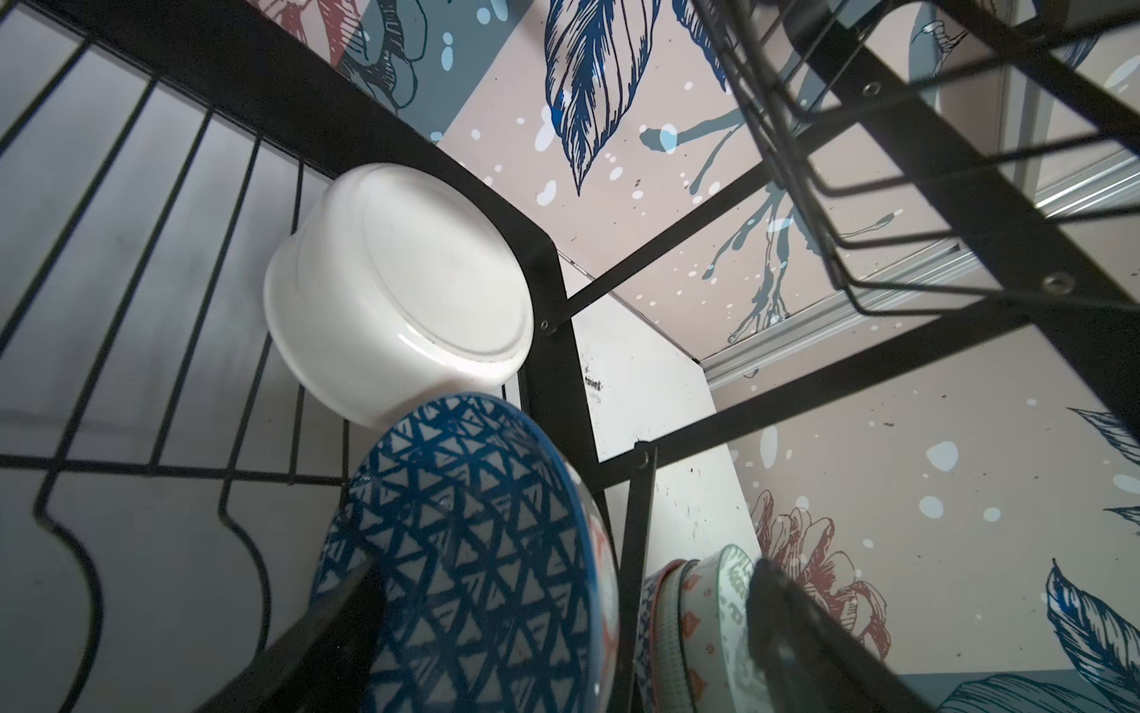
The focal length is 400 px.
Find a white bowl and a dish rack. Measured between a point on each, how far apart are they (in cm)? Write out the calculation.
White bowl: pixel (401, 283), depth ≈ 14.6 cm
Dish rack: pixel (247, 81), depth ≈ 17.5 cm
Offset in the image plane ≈ 11.8 cm
Depth offset = 17.5 - 14.6 = 2.9 cm
Total distance = √(offset in the image plane² + depth offset²) = √(11.8² + 2.9²) = 12.2 cm
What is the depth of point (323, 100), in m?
0.19
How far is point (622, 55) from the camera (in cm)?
34.3
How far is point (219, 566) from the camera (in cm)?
12.2
